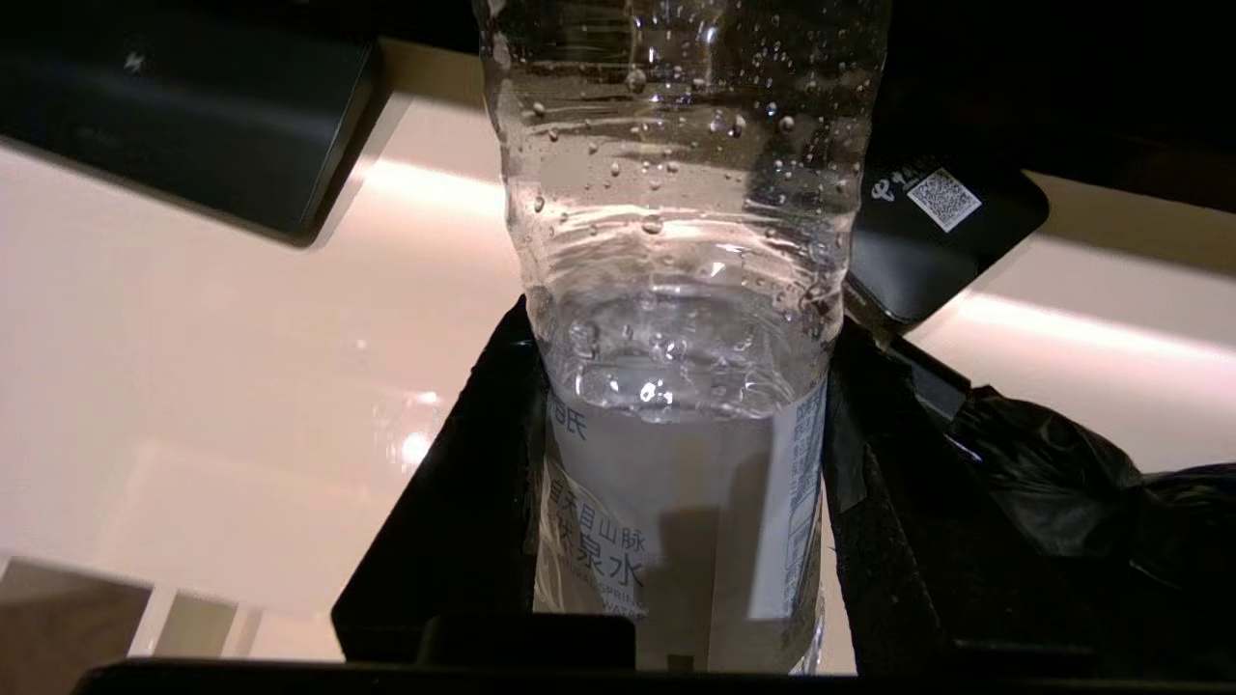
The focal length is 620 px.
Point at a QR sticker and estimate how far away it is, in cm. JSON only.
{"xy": [945, 199], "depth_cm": 25.5}
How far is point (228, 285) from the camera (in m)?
0.277
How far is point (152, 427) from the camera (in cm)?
26.1
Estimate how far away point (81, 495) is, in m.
0.253
